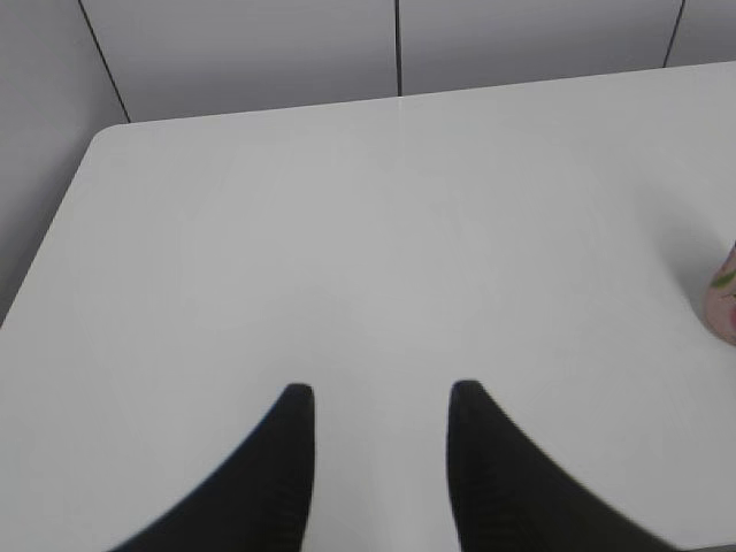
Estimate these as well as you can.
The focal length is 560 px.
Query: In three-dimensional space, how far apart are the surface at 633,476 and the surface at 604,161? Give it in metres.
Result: About 0.343 metres
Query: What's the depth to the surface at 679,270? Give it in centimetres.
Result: About 47.8 centimetres
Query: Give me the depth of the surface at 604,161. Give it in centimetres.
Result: About 59.3 centimetres
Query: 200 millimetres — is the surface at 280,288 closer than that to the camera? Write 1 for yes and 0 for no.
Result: 0
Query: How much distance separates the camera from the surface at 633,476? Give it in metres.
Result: About 0.359 metres
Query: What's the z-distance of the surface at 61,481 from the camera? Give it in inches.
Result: About 15.1 inches
